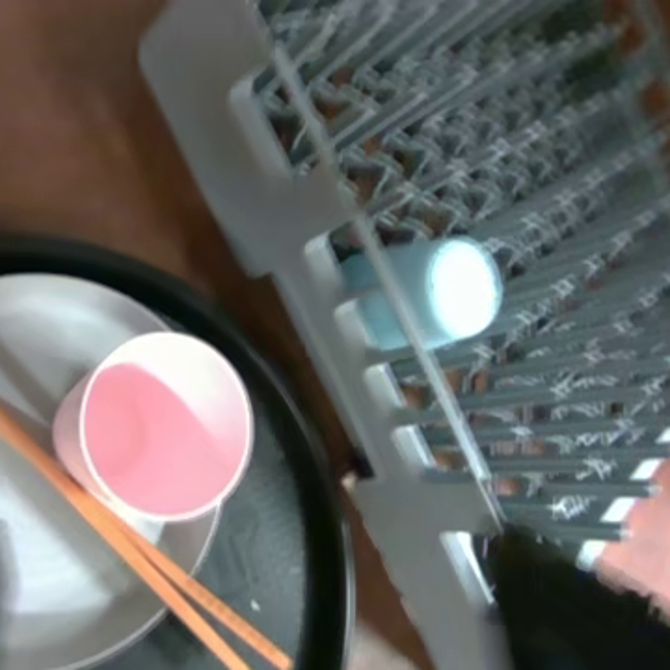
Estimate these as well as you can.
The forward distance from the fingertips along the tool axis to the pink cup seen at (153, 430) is 17.3cm.
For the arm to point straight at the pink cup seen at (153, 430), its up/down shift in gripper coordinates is 9.8cm down.
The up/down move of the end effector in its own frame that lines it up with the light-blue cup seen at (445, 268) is 4.1cm down.
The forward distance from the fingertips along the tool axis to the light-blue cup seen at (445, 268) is 24.6cm.
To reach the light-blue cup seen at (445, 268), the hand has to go right.
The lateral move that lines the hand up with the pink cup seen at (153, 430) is 4.5cm left.
